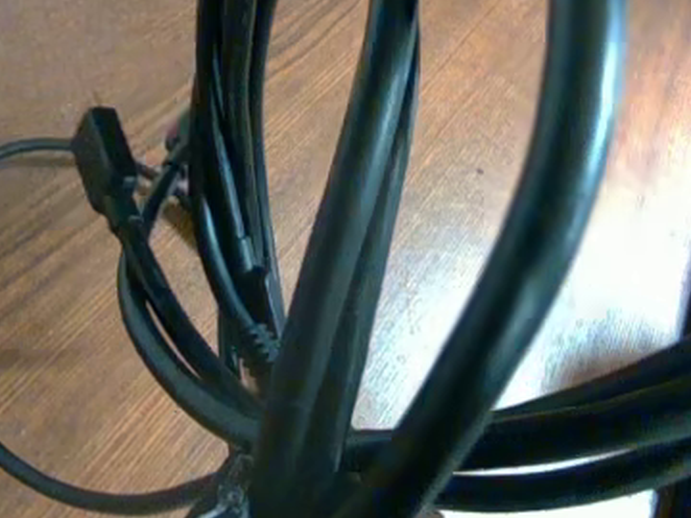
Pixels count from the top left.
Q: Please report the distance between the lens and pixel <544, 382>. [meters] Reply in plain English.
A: Pixel <544, 382> is at a depth of 0.355 meters.
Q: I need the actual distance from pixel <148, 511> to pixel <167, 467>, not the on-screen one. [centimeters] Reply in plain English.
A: The distance from pixel <148, 511> to pixel <167, 467> is 2.1 centimeters.
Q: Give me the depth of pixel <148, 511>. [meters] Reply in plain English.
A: The estimated depth of pixel <148, 511> from the camera is 0.234 meters.
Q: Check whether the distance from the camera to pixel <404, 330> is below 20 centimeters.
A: No
